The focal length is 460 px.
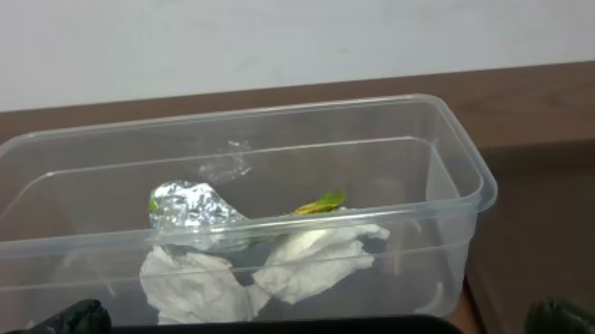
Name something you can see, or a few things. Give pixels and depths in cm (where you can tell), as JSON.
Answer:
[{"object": "foil", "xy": [196, 210], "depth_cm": 35.0}, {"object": "green-and-yellow wrapper", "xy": [320, 203]}, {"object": "tissue", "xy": [193, 289], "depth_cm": 26.8}]

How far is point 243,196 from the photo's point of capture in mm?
372

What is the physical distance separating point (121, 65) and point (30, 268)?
41.8cm

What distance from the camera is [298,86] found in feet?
2.019

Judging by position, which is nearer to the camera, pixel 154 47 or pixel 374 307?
pixel 374 307

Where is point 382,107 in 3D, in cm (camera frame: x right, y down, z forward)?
(6.3, -4.3, 33.3)

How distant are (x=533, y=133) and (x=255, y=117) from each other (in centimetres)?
29.4

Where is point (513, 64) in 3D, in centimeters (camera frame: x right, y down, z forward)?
(28.7, -13.6, 59.1)

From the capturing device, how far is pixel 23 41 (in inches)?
23.57

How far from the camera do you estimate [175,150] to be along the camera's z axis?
13.91 inches

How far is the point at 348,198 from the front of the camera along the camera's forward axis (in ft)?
1.215

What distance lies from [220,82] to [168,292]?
15.61 inches

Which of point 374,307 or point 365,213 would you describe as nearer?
point 365,213

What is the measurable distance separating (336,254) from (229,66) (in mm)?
416

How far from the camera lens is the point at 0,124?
0.618 metres

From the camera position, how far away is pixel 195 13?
572 mm

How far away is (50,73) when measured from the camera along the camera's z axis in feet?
2.037
